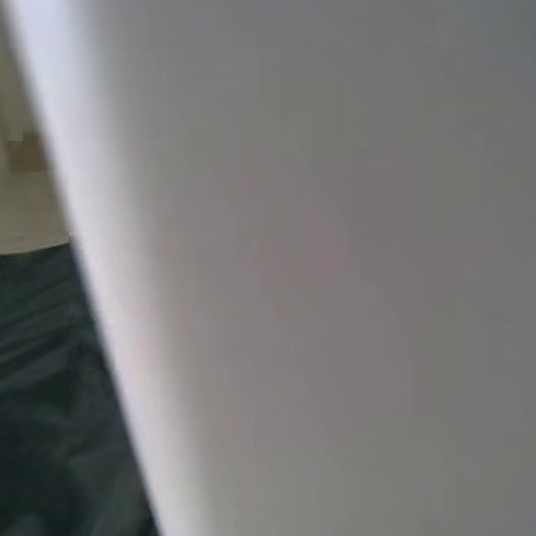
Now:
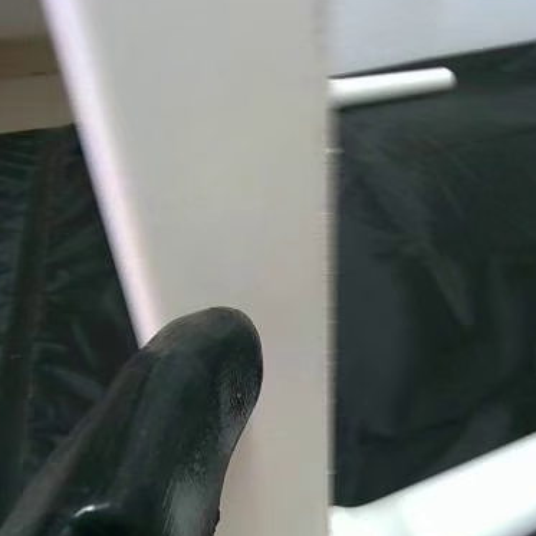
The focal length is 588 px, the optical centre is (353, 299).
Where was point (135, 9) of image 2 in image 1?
moved
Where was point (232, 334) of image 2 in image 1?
on the gripper
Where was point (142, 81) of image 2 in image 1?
moved
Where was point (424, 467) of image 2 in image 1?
out of view
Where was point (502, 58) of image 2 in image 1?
out of view
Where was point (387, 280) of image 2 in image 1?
out of view
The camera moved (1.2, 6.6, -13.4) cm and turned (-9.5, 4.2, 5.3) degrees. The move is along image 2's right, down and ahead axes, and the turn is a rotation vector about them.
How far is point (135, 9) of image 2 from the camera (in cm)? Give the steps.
Same point in image 1: it moved, so can't triangulate
Depth by eye: about 8.4 cm
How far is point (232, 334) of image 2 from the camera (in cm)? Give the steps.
Same point in image 1: it moves with the camera, so can't triangulate
Depth by eye: about 9.0 cm
